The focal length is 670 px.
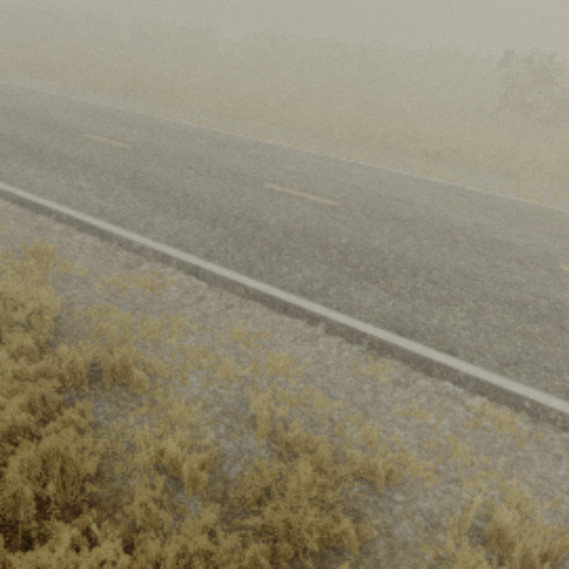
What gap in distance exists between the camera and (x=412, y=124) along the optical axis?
66.9 feet

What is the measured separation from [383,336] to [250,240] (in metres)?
2.87

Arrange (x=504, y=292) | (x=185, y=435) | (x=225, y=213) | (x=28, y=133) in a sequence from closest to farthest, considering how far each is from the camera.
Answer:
1. (x=185, y=435)
2. (x=504, y=292)
3. (x=225, y=213)
4. (x=28, y=133)

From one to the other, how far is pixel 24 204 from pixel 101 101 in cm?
1041

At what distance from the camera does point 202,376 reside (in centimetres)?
723

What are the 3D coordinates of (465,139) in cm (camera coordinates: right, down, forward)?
(454, -392, 1885)

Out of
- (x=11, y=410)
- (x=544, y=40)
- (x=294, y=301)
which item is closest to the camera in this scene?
(x=11, y=410)

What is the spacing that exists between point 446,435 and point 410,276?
10.5 feet

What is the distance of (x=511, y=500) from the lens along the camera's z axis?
247 inches

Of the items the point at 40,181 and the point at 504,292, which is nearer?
the point at 504,292

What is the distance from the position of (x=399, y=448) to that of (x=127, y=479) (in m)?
2.54

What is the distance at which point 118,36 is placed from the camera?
34.7 meters

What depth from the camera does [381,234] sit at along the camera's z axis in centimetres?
1118

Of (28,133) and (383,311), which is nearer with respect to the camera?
(383,311)

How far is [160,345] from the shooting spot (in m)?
7.65

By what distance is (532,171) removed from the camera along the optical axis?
17.5 m

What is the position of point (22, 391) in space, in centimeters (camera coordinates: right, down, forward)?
(-265, 108, 653)

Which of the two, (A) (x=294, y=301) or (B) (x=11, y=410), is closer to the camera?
(B) (x=11, y=410)

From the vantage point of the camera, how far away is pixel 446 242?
1118 centimetres

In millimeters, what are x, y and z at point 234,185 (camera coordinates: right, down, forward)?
(-987, -1889, 12609)

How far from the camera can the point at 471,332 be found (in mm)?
8659
